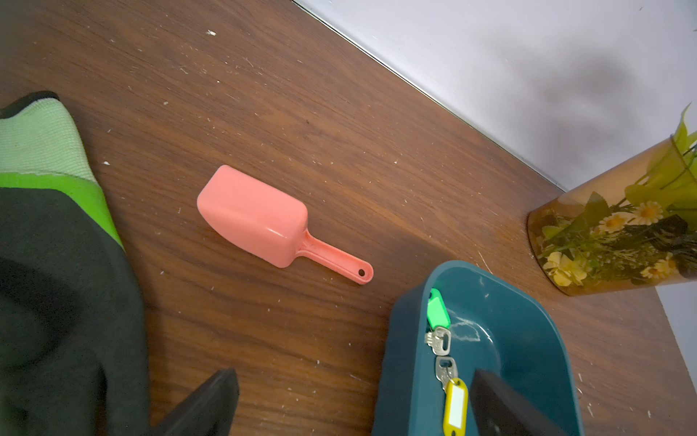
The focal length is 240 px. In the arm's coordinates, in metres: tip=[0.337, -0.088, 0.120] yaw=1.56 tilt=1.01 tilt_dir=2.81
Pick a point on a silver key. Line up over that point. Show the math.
Silver key: pixel (436, 336)
Spot straight below the gripper: (284, 371)
Offset right in the picture: about 0.142 m
Offset up in the picture: about 0.027 m
Picture right, in the arm's axes = (cos(yaw), sin(yaw)) = (cos(1.56), sin(1.56)) = (0.011, 1.000)
Picture up, in the arm's axes = (-sin(yaw), cos(yaw)) = (-1.000, 0.011)
Move = offset right * picture right + offset up * picture up = 0.142 * (0.011, 1.000) + 0.027 * (-1.000, 0.011) = (-0.025, 0.142) m
Goal = tip + move = (0.337, -0.088) + (-0.025, 0.142) = (0.312, 0.054) m
Distance to move = sqrt((-0.025)^2 + 0.142^2) = 0.144 m
Lined up before the move (within 0.02 m)? 0.144 >= 0.02, so no
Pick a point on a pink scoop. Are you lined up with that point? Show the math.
Pink scoop: pixel (257, 217)
Spot straight below the gripper: (284, 371)
Offset right in the picture: about -0.039 m
Offset up in the picture: about 0.095 m
Picture right, in the arm's axes = (cos(yaw), sin(yaw)) = (cos(1.56), sin(1.56)) = (0.011, 1.000)
Picture up, in the arm's axes = (-sin(yaw), cos(yaw)) = (-1.000, 0.011)
Move = offset right * picture right + offset up * picture up = -0.039 * (0.011, 1.000) + 0.095 * (-1.000, 0.011) = (-0.095, -0.038) m
Goal = tip + move = (0.337, -0.088) + (-0.095, -0.038) = (0.242, -0.126) m
Distance to move = sqrt((-0.095)^2 + (-0.038)^2) = 0.102 m
Lined up (within 0.02 m)? 0.102 >= 0.02, so no
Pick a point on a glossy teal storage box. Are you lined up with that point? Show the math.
Glossy teal storage box: pixel (506, 339)
Spot straight below the gripper: (284, 371)
Offset right in the picture: about 0.221 m
Offset up in the picture: about 0.025 m
Picture right, in the arm's axes = (cos(yaw), sin(yaw)) = (cos(1.56), sin(1.56)) = (0.011, 1.000)
Picture up, in the arm's axes = (-sin(yaw), cos(yaw)) = (-1.000, 0.011)
Move = offset right * picture right + offset up * picture up = 0.221 * (0.011, 1.000) + 0.025 * (-1.000, 0.011) = (-0.023, 0.221) m
Goal = tip + move = (0.337, -0.088) + (-0.023, 0.221) = (0.314, 0.133) m
Distance to move = sqrt((-0.023)^2 + 0.221^2) = 0.222 m
Lined up (within 0.02 m)? 0.222 >= 0.02, so no
